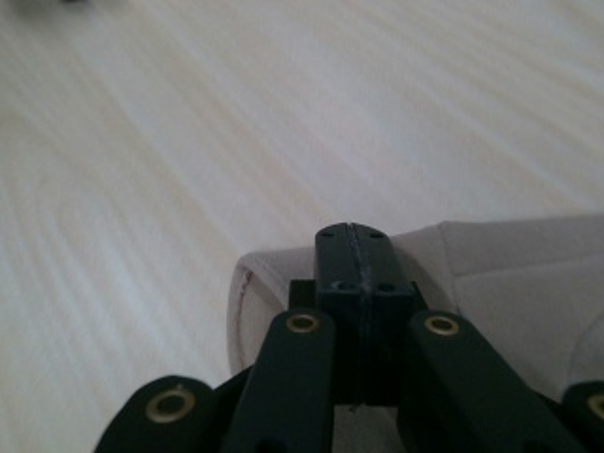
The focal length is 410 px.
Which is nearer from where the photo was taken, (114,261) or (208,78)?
(114,261)

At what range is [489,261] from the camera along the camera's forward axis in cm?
9.6

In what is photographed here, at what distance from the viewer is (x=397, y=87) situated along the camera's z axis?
5.40 inches

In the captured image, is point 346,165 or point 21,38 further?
point 21,38

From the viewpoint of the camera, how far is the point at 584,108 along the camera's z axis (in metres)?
0.125

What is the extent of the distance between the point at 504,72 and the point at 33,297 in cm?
16.8

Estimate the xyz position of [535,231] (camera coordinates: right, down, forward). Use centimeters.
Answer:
(5.6, 0.1, 9.8)

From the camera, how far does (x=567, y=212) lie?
0.104 m

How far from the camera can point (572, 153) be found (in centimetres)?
12.1

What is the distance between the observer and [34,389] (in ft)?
0.390

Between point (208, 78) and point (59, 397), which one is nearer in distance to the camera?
point (59, 397)

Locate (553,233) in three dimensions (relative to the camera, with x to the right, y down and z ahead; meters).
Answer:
(0.059, 0.002, 0.095)

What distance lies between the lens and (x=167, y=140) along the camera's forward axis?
0.469 ft

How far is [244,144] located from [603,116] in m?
0.113

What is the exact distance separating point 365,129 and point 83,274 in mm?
101

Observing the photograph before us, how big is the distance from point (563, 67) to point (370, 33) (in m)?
0.065

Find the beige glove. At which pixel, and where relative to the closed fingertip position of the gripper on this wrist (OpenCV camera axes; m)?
[570, 304], offset (0.051, 0.011, -0.020)

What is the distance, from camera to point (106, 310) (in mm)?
124
